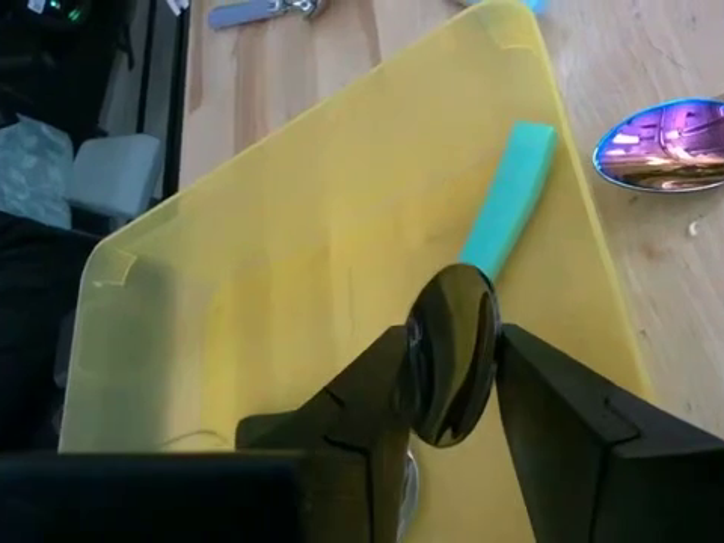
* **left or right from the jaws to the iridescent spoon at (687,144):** right
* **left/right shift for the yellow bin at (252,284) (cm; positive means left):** 10.5
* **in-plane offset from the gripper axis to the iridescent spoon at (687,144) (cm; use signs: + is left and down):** (-7.7, -3.8)
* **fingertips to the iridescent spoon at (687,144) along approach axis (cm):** 6.6
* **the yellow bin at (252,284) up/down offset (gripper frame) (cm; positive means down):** 5.3
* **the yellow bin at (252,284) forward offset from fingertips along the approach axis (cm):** 16.7
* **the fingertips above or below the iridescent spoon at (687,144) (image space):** below
